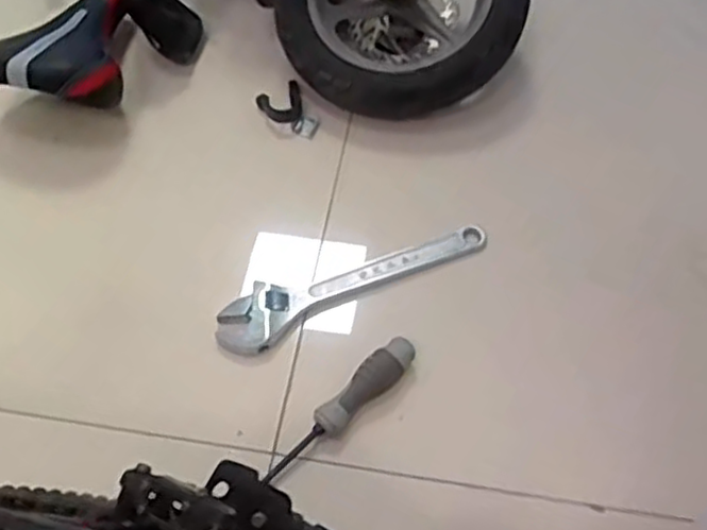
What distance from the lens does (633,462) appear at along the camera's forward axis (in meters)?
0.74

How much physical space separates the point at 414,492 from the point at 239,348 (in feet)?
0.70

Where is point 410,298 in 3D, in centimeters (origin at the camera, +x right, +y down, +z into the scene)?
(5.8, 3.5, 78.3)

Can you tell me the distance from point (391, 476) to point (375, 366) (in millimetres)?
100

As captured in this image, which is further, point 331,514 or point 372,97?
point 372,97

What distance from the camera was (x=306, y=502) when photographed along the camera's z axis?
665 mm

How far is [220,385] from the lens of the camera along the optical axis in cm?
73.6

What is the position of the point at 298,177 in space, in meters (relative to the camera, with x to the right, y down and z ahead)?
(-0.067, -0.105, 0.927)

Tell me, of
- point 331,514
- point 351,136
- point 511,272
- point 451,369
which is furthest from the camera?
point 351,136

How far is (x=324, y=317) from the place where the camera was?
2.532 ft

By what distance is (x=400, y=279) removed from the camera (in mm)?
800

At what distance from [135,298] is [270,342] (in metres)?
0.19

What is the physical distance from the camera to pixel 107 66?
874 millimetres

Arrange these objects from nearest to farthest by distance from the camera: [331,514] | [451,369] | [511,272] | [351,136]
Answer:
[331,514], [451,369], [511,272], [351,136]

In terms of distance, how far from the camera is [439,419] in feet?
2.38

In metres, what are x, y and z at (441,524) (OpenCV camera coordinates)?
(0.075, 0.222, 0.656)

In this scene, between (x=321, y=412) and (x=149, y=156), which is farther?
(x=149, y=156)

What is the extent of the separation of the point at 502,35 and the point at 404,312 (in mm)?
365

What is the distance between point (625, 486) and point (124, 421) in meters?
0.47

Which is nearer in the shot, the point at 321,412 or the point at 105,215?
the point at 321,412

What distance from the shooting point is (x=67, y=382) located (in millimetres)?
756

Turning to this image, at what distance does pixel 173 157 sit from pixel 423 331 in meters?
0.37

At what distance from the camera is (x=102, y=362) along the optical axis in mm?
784
